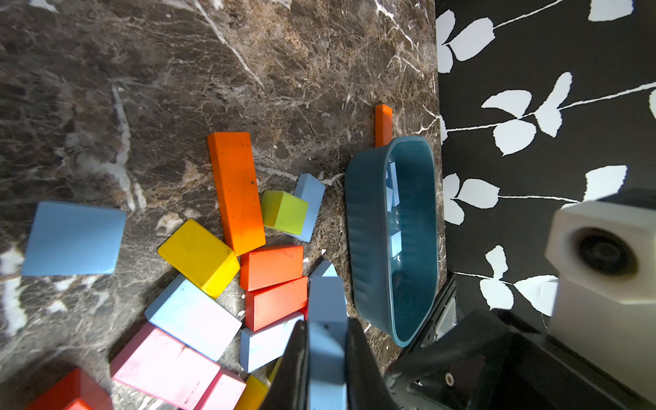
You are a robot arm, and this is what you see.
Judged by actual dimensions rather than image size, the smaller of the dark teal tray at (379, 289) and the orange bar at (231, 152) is the orange bar.
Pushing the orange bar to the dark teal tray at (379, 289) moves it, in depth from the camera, farther
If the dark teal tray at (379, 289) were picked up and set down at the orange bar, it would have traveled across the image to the left.
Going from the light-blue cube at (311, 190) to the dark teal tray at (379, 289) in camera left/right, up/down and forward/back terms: 8 cm to the right, 11 cm down and 4 cm forward.
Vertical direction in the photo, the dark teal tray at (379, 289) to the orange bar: up.
